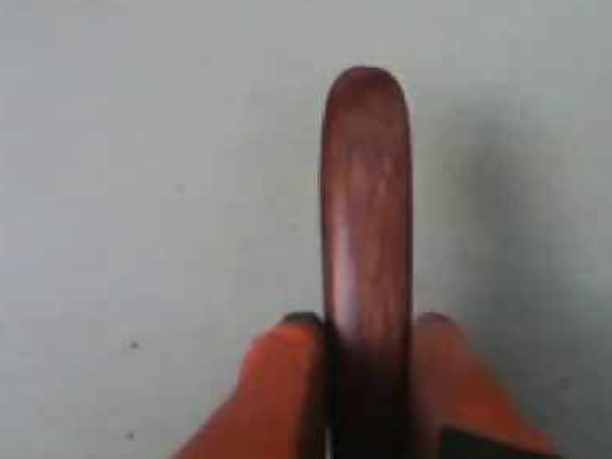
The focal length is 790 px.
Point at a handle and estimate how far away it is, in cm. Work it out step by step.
Location: (368, 160)
Opposite edges: (332, 325), (408, 325)
Size in the image = 408 − 332 = 76 px
Real size ≈ 1.0 cm
Distance = focal length × real size / size in the image = 790 × 1.0 / 76 = 10.4 cm
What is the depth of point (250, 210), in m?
0.160
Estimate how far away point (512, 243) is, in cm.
16.4
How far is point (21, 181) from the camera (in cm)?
15.7
